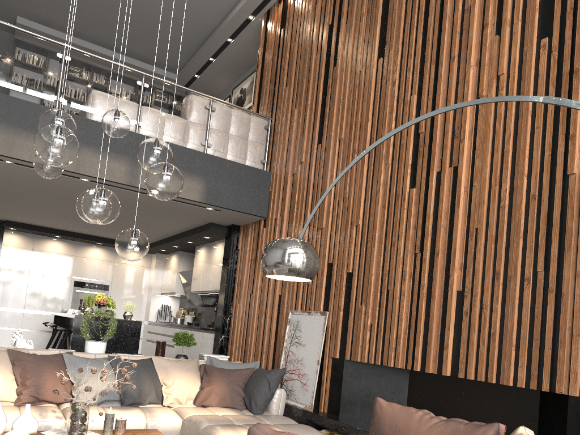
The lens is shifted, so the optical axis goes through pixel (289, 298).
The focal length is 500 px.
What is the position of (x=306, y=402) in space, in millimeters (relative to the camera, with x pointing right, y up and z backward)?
(168, -1046, -4975)

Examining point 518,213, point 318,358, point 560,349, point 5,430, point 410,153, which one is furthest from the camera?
point 318,358

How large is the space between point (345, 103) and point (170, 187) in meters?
2.84

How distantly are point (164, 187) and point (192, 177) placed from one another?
2.93 m

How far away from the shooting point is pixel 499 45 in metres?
3.65

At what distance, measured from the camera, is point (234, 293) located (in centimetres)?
697

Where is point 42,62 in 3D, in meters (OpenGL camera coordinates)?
(-2.55, 2.43, -5.11)

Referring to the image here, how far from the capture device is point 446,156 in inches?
154

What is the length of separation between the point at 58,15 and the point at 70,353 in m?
6.35

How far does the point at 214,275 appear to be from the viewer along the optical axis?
25.7 ft

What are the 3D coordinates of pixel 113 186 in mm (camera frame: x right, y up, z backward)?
(-2009, 1271, -5645)

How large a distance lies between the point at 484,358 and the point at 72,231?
8.01 metres

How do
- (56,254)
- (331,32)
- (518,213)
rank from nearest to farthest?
1. (518,213)
2. (331,32)
3. (56,254)

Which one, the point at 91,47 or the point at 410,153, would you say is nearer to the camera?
the point at 410,153

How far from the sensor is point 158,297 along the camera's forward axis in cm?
1013

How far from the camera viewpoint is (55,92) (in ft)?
29.6

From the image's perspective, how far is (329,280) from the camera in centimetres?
510

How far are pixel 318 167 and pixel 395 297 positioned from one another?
6.72 ft

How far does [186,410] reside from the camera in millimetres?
4615

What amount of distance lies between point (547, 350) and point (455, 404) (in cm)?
124

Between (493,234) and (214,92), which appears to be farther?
(214,92)

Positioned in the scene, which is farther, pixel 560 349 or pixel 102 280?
pixel 102 280

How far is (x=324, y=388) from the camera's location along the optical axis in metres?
4.93
